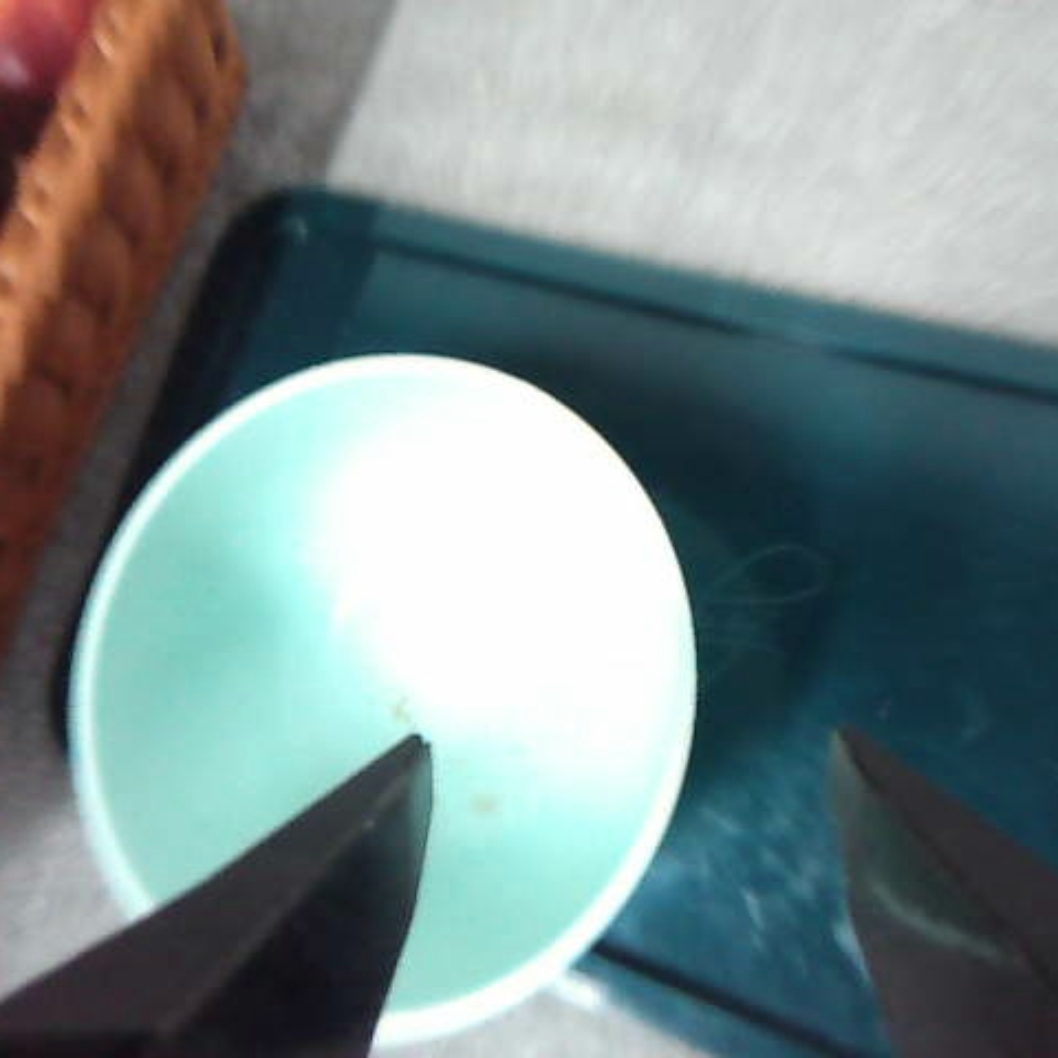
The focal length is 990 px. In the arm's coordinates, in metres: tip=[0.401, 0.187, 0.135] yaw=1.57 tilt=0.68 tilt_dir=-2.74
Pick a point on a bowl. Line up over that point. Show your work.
Bowl: pixel (400, 545)
Going straight down, the gripper lands at: (763, 771)
Error right in the picture: about -0.082 m
Error up in the picture: about 0.050 m
Picture right, in the arm's axes = (cos(yaw), sin(yaw)) = (cos(1.57), sin(1.57)) = (0.001, 1.000)
Picture up, in the arm's axes = (-sin(yaw), cos(yaw)) = (-1.000, 0.001)
Move = error right * picture right + error up * picture up = -0.082 * (0.001, 1.000) + 0.050 * (-1.000, 0.001) = (-0.050, -0.082) m
Target = tip + move = (0.401, 0.187) + (-0.050, -0.082) = (0.351, 0.105) m
Distance to move = sqrt((-0.050)^2 + (-0.082)^2) = 0.096 m
Lined up before moving (within 0.02 m)? 0.096 >= 0.02, so no
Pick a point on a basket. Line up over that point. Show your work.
Basket: pixel (7, 395)
Going straight down, the gripper lands at: (763, 771)
Error right in the picture: about -0.153 m
Error up in the picture: about 0.078 m
Picture right, in the arm's axes = (cos(yaw), sin(yaw)) = (cos(1.57), sin(1.57)) = (0.001, 1.000)
Picture up, in the arm's axes = (-sin(yaw), cos(yaw)) = (-1.000, 0.001)
Move = error right * picture right + error up * picture up = -0.153 * (0.001, 1.000) + 0.078 * (-1.000, 0.001) = (-0.078, -0.153) m
Target = tip + move = (0.401, 0.187) + (-0.078, -0.153) = (0.323, 0.034) m
Distance to move = sqrt((-0.078)^2 + (-0.153)^2) = 0.172 m
Lined up before moving (within 0.02 m)? 0.172 >= 0.02, so no
